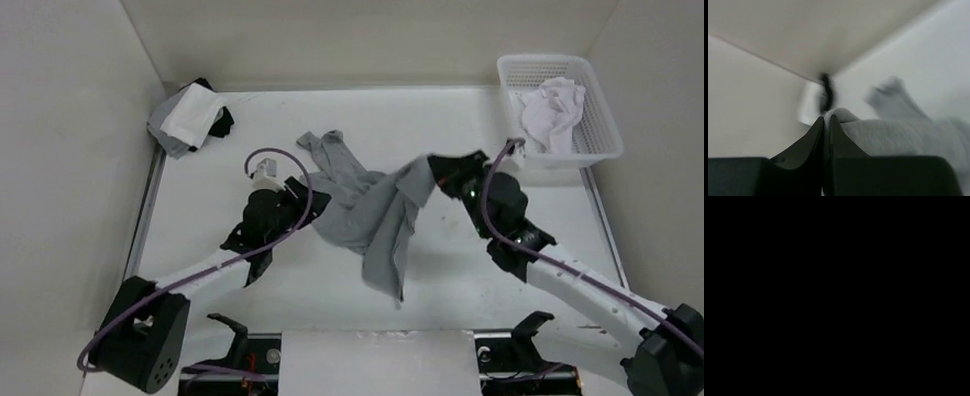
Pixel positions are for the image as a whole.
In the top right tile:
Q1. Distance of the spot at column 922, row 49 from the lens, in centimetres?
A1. 50.0 centimetres

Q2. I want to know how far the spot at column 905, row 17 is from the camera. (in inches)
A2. 22.9 inches

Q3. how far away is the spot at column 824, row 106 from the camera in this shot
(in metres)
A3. 0.771 metres

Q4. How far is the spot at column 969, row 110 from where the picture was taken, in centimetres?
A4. 35.6 centimetres

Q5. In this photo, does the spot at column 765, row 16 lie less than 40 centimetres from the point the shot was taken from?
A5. no

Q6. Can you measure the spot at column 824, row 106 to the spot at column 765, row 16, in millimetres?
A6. 373 millimetres

